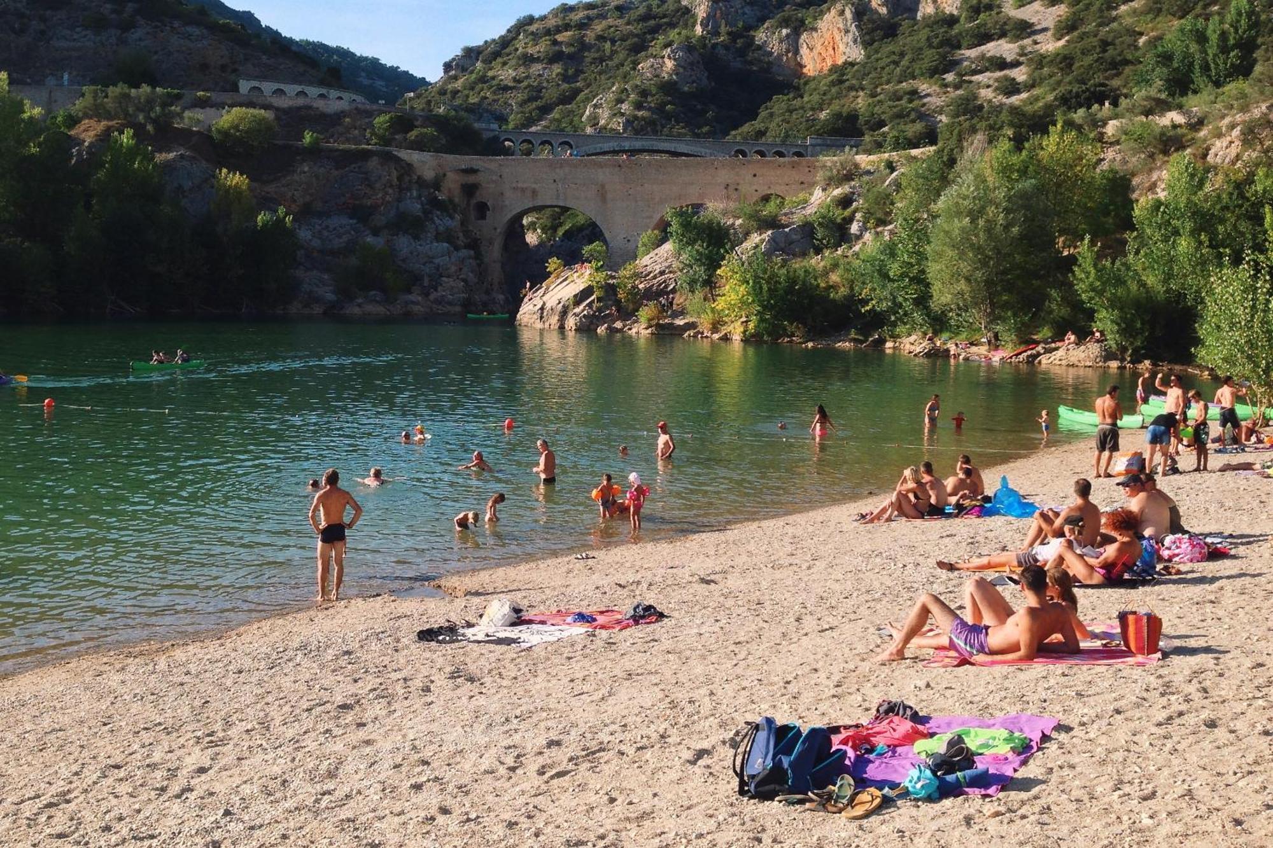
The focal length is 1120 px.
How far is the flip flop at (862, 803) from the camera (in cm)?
643.0
